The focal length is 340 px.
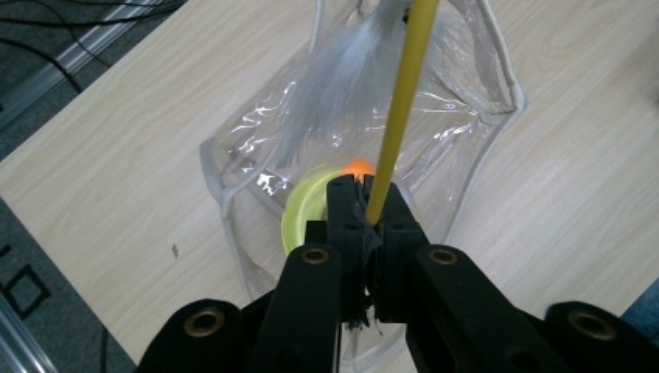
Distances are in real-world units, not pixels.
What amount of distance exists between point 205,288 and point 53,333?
0.971 metres

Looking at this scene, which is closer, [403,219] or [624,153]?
[403,219]

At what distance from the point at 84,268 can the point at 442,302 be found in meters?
0.440

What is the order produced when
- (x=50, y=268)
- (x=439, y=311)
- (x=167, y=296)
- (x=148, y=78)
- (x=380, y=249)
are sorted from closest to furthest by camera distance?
(x=439, y=311) → (x=380, y=249) → (x=167, y=296) → (x=148, y=78) → (x=50, y=268)

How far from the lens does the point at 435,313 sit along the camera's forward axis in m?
0.063

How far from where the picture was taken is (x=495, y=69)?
8.69 inches

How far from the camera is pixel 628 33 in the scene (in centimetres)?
39.5

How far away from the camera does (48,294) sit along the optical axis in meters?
1.001

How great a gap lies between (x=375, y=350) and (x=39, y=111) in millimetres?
1307

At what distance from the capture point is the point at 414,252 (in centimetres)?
8.4

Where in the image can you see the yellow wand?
[400,109]

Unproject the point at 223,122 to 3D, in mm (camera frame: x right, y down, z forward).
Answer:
(-124, -75, 392)

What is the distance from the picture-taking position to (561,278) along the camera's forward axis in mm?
366

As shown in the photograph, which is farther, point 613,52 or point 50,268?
point 50,268

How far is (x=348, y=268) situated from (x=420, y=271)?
21 millimetres

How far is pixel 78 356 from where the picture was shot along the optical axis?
3.211 feet

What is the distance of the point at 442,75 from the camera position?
0.386 meters

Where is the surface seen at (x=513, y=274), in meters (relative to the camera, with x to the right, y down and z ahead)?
(0.201, 0.096, 0.367)
